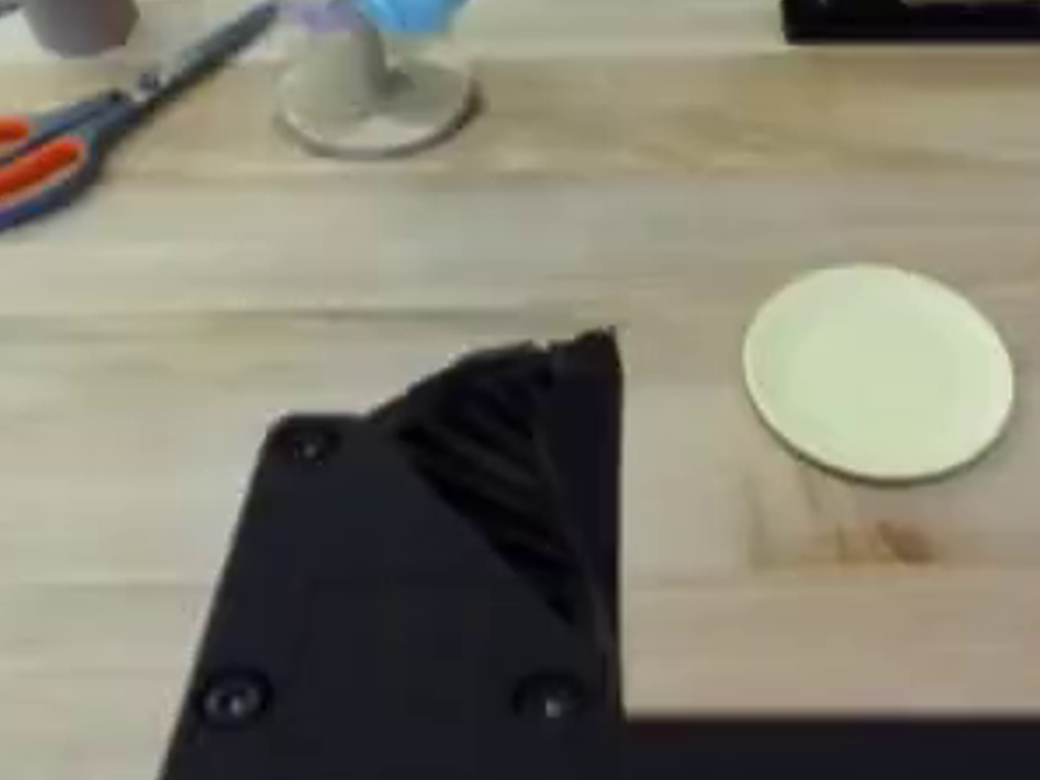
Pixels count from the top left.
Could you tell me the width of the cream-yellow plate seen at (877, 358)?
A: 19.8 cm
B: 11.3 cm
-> B: 11.3 cm
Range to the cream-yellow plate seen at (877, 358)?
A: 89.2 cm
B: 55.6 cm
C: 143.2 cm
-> B: 55.6 cm
